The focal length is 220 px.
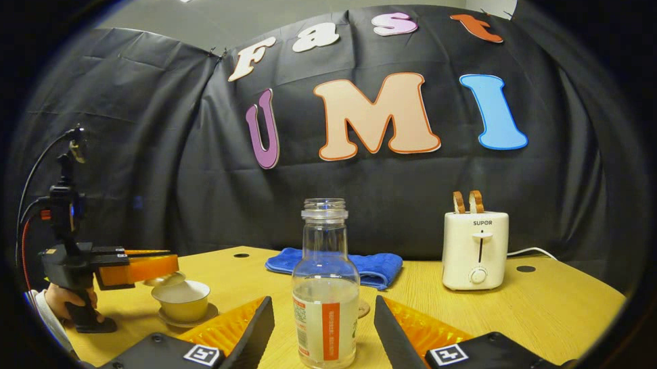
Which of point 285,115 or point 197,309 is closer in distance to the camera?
point 197,309

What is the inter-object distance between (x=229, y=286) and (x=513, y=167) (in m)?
0.800

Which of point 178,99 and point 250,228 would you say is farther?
point 178,99

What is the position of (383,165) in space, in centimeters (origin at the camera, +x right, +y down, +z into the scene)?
(15.8, -6.3, 61.4)

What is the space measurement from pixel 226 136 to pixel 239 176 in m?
0.277

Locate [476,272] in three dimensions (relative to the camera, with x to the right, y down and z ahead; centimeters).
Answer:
(25.9, 16.5, 28.2)

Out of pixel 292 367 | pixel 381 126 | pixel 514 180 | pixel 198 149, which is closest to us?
pixel 292 367

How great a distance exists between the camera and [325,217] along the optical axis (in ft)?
0.581

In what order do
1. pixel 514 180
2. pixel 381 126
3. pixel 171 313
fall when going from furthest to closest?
pixel 381 126 → pixel 514 180 → pixel 171 313

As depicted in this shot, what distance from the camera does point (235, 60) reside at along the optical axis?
1.134 metres

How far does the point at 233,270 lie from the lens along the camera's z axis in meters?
0.514

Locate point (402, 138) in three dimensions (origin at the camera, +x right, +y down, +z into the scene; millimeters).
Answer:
(211, -156, 590)

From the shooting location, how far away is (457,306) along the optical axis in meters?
0.256

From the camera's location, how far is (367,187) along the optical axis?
0.632 m

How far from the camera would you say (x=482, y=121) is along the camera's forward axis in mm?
482

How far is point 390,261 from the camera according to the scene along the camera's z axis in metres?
0.472

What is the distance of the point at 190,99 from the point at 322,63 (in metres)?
0.919

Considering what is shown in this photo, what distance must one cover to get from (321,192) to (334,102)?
1.155 feet

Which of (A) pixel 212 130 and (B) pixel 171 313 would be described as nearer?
(B) pixel 171 313

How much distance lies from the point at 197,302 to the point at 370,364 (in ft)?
0.770

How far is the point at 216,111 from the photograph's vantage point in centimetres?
106.3

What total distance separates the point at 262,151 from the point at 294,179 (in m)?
0.210

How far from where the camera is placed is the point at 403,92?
1.944 ft
